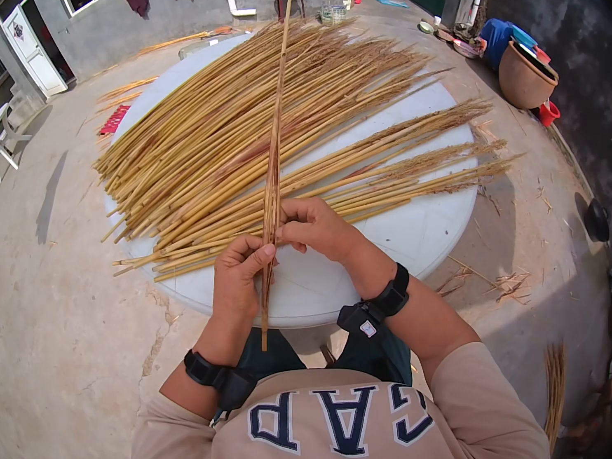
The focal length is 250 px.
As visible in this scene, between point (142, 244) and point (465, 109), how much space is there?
0.761m

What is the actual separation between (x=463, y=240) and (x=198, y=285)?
1295 mm

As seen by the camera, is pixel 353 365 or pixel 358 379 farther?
pixel 353 365

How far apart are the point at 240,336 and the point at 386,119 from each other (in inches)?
19.04

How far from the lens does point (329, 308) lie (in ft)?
1.135

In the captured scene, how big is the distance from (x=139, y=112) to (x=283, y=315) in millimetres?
625

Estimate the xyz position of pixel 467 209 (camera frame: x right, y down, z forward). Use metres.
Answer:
(0.304, -0.036, 0.404)

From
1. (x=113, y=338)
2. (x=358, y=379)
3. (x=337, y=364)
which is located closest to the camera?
(x=358, y=379)

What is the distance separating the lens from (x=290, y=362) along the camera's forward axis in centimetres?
49.9

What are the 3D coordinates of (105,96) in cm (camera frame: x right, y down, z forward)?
(-200.5, -136.4, 169.8)

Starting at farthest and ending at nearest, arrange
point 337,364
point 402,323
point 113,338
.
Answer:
1. point 113,338
2. point 337,364
3. point 402,323

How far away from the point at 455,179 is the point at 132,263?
1.929ft

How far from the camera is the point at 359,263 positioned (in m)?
0.298

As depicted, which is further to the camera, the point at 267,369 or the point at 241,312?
the point at 267,369

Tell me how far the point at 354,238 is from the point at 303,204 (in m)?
0.073

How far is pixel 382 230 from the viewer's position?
38.7cm

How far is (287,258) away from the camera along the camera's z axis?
0.370 meters

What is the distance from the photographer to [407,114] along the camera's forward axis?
49.3 cm

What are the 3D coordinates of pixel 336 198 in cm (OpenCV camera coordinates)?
(4.8, -4.9, 40.0)

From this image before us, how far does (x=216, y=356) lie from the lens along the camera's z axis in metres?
0.267

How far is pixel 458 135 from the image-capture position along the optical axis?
1.527 ft

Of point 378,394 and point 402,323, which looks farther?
point 402,323

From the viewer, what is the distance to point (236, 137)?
0.439 metres
